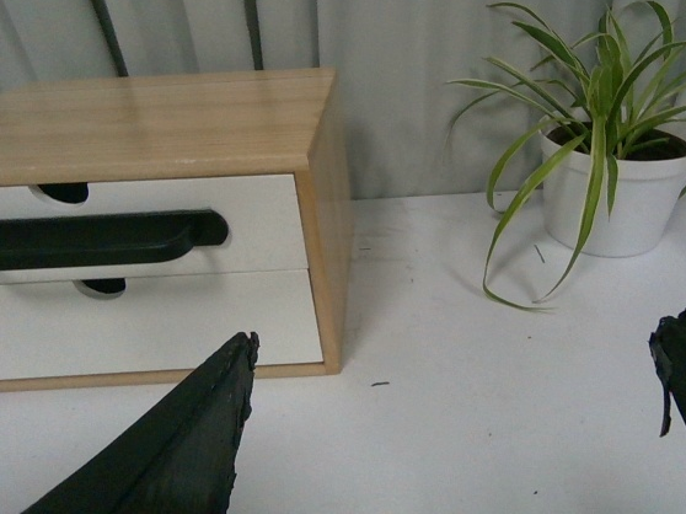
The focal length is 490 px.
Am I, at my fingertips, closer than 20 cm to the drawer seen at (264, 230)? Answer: No
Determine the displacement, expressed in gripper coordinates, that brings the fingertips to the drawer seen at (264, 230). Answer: Left: 10.1 cm, down: 11.0 cm, forward: 22.6 cm
